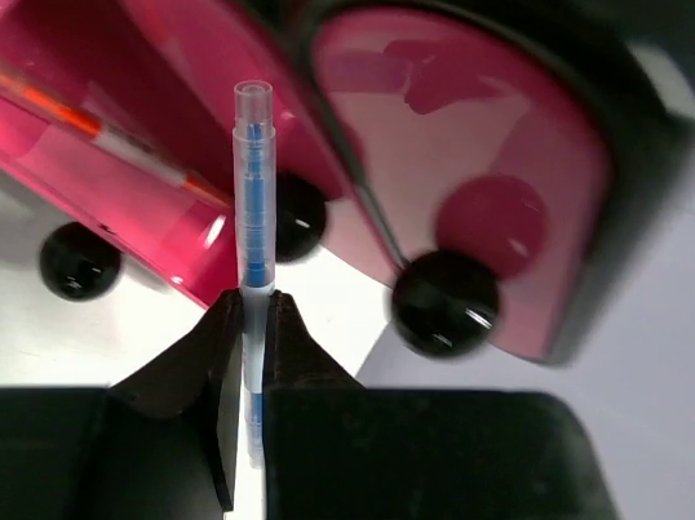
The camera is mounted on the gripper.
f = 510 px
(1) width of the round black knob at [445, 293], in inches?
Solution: 1.1 inches
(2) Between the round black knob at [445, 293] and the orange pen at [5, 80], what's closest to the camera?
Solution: the round black knob
